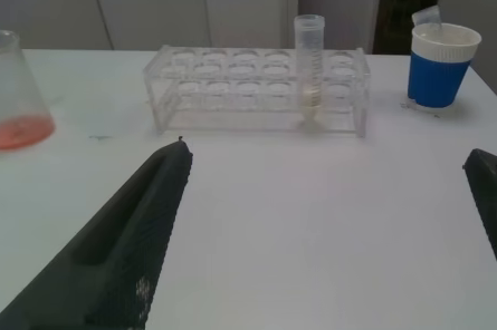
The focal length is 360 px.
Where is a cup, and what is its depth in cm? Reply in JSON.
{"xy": [446, 42], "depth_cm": 43.2}
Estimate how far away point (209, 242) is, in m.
0.29
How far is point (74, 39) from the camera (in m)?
1.32
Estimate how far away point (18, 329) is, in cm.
6.3
